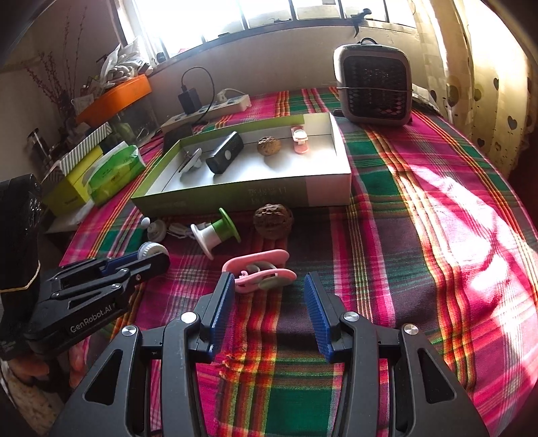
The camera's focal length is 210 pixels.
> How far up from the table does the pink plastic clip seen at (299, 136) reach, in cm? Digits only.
2.5
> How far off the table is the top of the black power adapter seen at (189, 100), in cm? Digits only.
8.4
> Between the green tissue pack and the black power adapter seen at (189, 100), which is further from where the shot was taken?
black power adapter
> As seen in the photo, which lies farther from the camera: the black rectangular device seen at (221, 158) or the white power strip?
white power strip
